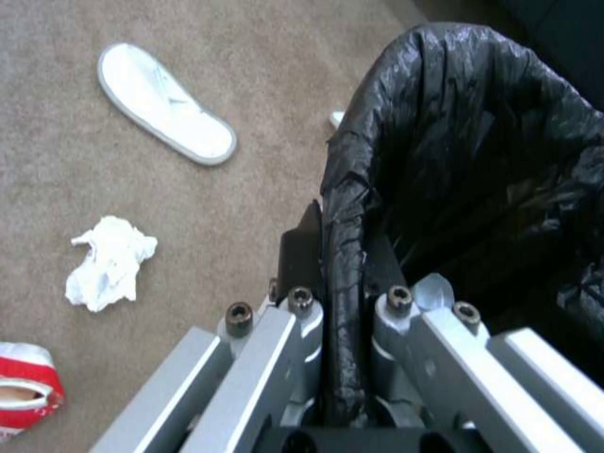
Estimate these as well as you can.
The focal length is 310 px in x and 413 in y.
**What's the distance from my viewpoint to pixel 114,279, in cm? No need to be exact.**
39 cm.

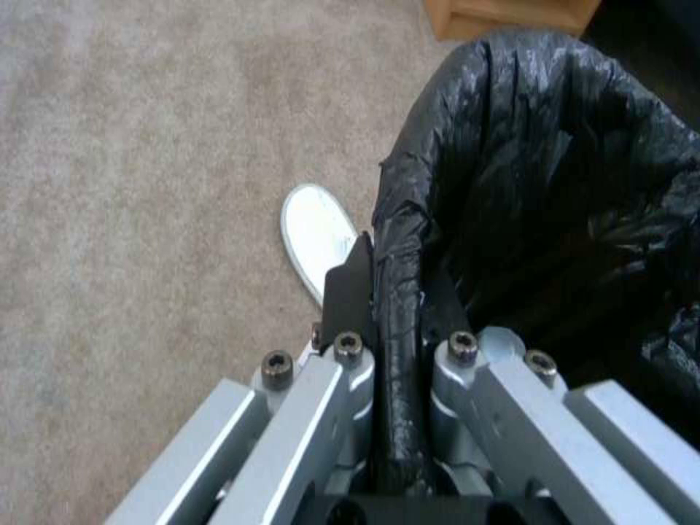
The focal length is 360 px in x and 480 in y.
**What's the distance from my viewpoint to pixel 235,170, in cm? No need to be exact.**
58 cm.

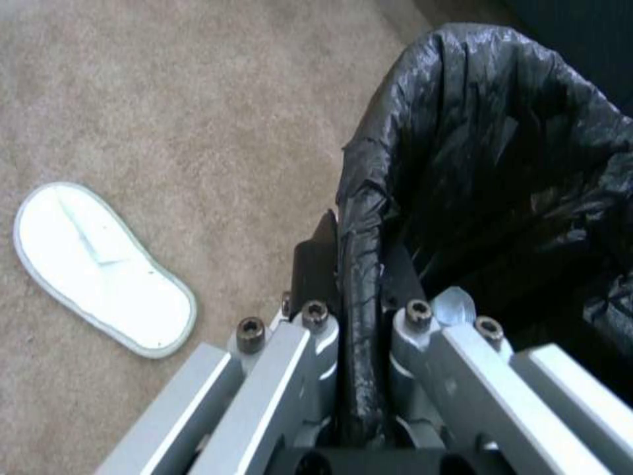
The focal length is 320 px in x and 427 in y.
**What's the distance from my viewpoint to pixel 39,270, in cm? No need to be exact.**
41 cm.

